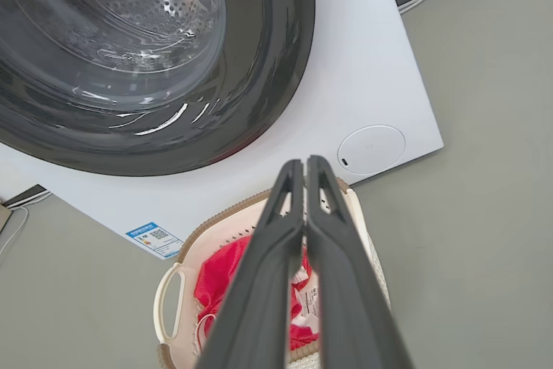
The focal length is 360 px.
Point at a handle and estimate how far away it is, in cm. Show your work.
Location: (159, 308)
Edge pixels: (161, 343), (176, 263)
Apparent size = √((176 − 161)² + (343 − 263)²) = 81 px
Real size ≈ 11.8 cm
Distance from the camera = focal length × real size / apparent size = 360 × 11.8 / 81 = 52.4 cm
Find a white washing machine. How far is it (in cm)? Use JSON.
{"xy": [121, 32], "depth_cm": 47.9}
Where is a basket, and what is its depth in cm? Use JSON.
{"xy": [233, 222], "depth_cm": 59.1}
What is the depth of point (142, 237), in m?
0.730
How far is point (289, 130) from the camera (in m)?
0.580
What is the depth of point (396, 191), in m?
0.645
